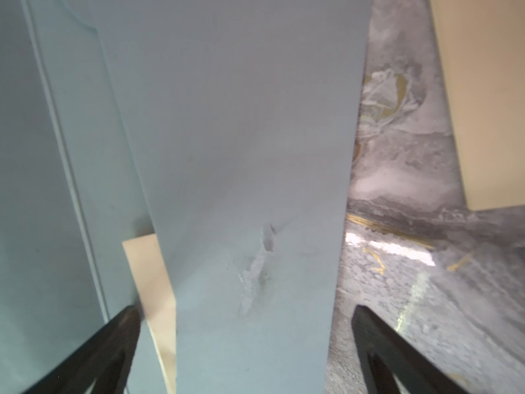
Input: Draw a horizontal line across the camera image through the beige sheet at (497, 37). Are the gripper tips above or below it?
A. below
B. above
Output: A. below
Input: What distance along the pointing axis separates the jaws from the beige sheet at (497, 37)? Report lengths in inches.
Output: 0.8 in
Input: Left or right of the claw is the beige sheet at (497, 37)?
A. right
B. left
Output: A. right
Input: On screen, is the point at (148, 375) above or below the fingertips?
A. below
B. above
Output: A. below
